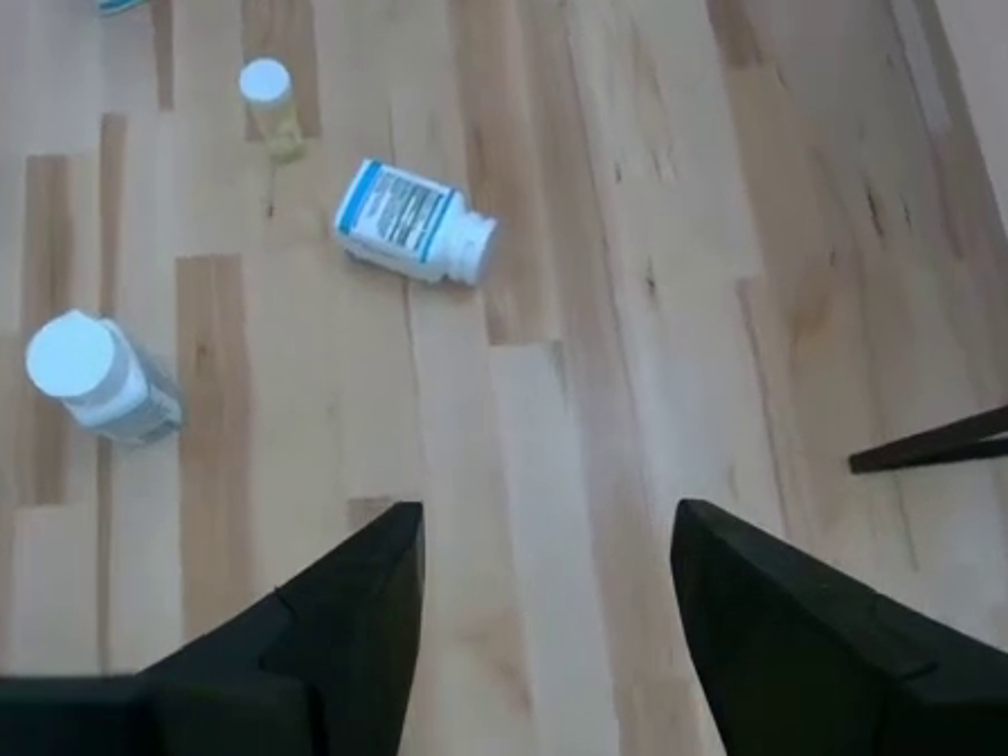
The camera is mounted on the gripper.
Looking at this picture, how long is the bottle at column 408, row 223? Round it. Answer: 9 cm
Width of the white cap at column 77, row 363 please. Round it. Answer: 4 cm
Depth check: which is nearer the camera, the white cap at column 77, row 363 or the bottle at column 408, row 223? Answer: the white cap
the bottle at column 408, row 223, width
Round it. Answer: 5 cm
